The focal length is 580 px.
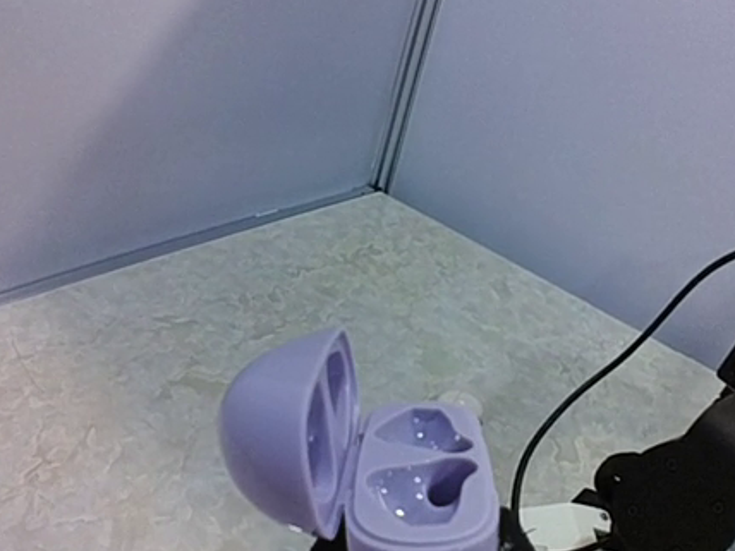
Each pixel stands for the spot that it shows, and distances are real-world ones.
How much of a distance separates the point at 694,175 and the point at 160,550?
795mm

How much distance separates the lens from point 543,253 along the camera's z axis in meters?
0.930

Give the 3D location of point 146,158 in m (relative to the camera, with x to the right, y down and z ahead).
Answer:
(-0.267, -0.136, 0.660)

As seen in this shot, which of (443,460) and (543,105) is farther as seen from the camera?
(543,105)

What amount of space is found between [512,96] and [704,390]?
53.8cm

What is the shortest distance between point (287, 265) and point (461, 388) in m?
0.278

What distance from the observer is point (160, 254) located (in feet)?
2.303

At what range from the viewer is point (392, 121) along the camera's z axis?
3.367 ft

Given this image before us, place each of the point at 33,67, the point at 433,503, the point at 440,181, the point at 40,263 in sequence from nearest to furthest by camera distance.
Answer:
the point at 433,503 < the point at 33,67 < the point at 40,263 < the point at 440,181

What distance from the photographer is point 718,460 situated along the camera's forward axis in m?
0.189

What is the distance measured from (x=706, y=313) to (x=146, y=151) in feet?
2.677

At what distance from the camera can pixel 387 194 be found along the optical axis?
101.8 cm

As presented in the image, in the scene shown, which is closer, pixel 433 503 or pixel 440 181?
pixel 433 503

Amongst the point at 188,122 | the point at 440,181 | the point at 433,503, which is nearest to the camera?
the point at 433,503

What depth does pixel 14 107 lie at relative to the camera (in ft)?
1.616

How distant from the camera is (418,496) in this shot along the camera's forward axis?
0.077 m

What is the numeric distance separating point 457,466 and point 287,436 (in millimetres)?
25

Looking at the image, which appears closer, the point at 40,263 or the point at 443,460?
the point at 443,460

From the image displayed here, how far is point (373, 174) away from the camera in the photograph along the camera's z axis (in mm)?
1067

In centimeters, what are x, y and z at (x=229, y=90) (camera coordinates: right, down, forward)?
(-17.9, -23.3, 70.7)

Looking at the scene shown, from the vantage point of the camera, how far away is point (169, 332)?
0.584 m

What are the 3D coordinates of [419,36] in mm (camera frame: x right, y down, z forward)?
(86, -408, 942)

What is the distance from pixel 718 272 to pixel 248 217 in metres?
0.701
